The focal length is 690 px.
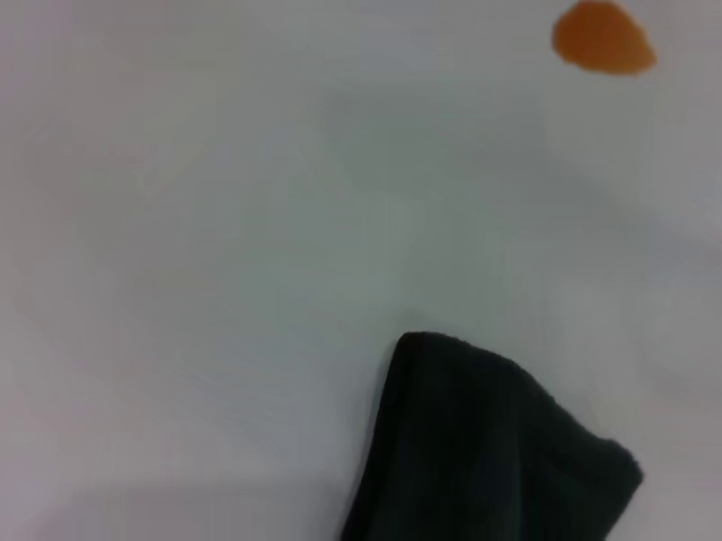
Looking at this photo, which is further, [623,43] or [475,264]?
[623,43]

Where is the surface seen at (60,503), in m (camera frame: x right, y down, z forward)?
(-0.100, 0.079, 0.237)

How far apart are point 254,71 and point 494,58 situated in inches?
4.65

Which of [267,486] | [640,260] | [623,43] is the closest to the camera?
[267,486]

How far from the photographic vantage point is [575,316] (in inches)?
11.02

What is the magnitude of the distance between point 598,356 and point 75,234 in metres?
0.216

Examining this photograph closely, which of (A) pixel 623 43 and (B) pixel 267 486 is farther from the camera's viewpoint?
(A) pixel 623 43

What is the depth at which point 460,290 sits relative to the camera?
282 mm

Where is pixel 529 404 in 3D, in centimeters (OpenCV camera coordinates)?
(6.4, 4.7, 24.9)

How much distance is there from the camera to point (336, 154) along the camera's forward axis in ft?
1.012

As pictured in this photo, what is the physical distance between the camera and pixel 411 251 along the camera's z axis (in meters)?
0.288

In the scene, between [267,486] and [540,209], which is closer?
[267,486]

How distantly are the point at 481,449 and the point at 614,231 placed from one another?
0.119 metres

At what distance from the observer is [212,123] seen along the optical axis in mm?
313

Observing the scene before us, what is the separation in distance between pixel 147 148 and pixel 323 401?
0.451 feet

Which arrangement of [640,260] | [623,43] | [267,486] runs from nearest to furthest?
[267,486] → [640,260] → [623,43]

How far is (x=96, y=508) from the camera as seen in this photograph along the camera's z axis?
0.237m

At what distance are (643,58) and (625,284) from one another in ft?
0.430

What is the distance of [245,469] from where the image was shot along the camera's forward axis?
0.246 meters

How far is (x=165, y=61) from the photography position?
0.327m

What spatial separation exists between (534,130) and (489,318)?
0.101 meters

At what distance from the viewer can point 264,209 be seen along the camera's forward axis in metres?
0.293

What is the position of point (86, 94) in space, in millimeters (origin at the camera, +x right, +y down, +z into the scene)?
(-121, -81, 314)
